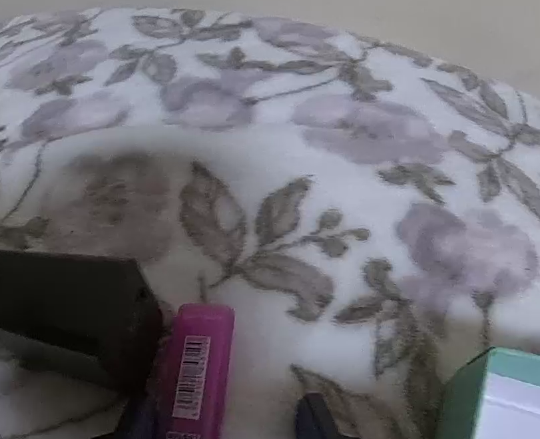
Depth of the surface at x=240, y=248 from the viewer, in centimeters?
15.4 centimeters
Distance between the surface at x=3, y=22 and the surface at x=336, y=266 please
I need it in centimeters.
40.6 centimeters
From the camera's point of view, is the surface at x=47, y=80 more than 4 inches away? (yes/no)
yes
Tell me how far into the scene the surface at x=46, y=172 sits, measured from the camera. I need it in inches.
7.1 inches
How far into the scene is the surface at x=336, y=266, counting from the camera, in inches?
5.9 inches
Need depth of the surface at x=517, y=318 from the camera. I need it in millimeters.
140 millimeters
